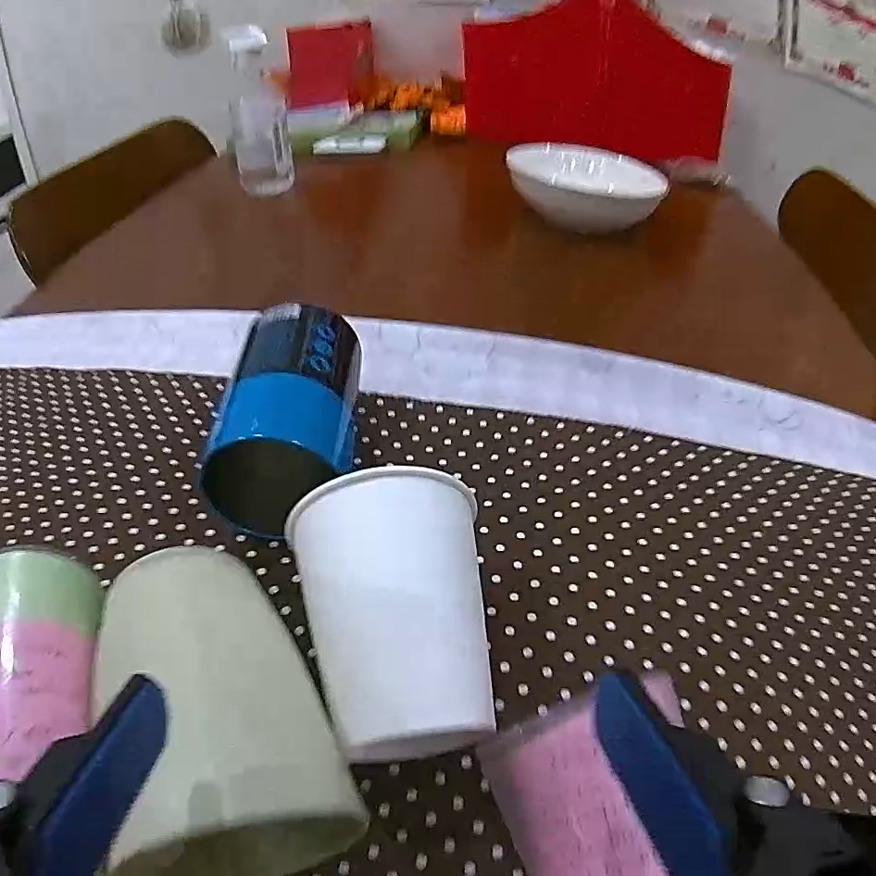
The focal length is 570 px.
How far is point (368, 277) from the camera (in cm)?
43.1
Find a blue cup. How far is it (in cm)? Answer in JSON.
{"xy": [285, 417], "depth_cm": 23.1}
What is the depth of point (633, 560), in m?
0.249
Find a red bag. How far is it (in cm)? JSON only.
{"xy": [591, 88], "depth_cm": 62.7}
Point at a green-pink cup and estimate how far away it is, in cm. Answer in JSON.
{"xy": [26, 662], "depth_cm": 16.5}
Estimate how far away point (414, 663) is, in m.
0.169
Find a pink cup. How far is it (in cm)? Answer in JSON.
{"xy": [572, 829], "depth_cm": 13.6}
